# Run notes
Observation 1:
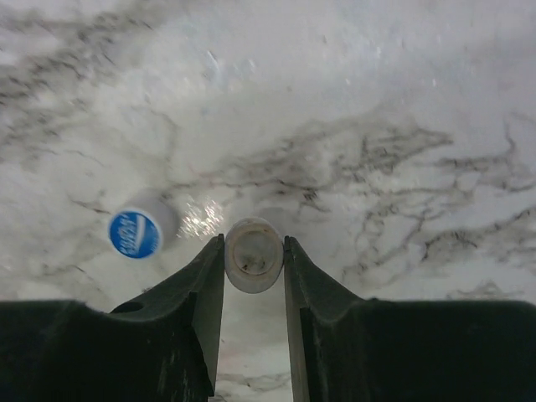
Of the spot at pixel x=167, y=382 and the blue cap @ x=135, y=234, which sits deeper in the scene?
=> the blue cap @ x=135, y=234
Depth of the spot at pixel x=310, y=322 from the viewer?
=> 6.5 cm
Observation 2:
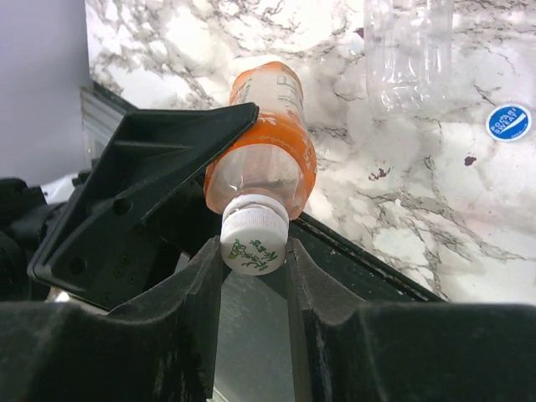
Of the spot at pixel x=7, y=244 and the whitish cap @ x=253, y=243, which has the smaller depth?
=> the whitish cap @ x=253, y=243
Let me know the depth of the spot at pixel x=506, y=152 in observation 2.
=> 26.7 cm
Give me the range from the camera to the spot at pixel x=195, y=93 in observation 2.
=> 47.0 cm
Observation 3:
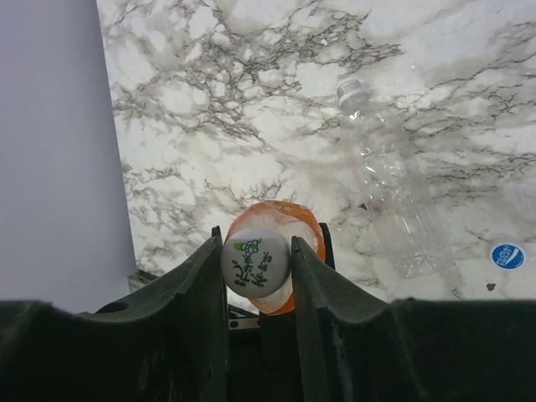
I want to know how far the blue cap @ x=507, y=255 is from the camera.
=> 30.9 cm
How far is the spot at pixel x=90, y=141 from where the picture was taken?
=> 65.9 cm
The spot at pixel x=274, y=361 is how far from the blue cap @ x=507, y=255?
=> 24.9 cm
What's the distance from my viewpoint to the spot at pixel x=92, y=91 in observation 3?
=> 65.1 cm
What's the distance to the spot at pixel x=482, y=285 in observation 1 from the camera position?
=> 16.5 cm
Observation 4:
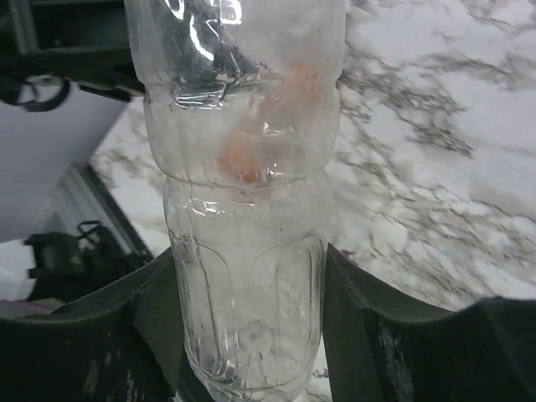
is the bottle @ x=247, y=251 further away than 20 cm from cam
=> no
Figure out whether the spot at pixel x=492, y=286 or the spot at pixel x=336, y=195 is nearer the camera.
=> the spot at pixel x=492, y=286
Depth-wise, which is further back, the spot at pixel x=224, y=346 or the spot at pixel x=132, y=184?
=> the spot at pixel x=132, y=184
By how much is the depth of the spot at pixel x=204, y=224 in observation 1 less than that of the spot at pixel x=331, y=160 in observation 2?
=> 20.4 cm
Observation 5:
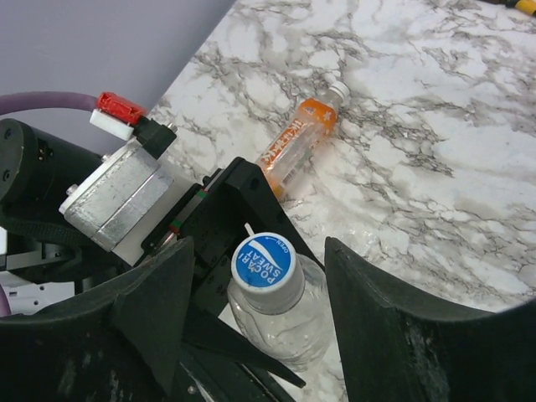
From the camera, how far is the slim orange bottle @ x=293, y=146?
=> 48.5 cm
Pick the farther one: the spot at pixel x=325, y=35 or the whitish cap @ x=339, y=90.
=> the spot at pixel x=325, y=35
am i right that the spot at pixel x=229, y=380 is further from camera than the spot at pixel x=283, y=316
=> yes
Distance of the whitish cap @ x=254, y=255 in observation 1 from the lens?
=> 13.7 cm
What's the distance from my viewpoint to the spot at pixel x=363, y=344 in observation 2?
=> 3.7 cm
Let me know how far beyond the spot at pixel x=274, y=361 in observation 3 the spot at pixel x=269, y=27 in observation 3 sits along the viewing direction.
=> 20.1 cm
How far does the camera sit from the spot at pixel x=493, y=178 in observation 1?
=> 14.8 cm
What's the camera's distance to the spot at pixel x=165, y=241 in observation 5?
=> 18.4 cm
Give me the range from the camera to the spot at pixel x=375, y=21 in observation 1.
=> 13.3 cm
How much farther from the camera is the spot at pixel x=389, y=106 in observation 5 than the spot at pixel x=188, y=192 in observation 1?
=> 35.2 cm
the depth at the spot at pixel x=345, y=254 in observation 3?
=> 42.6 cm
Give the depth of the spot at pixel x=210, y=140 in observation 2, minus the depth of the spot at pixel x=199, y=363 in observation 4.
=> 4.0 cm
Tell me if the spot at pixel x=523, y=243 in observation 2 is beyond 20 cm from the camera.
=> yes
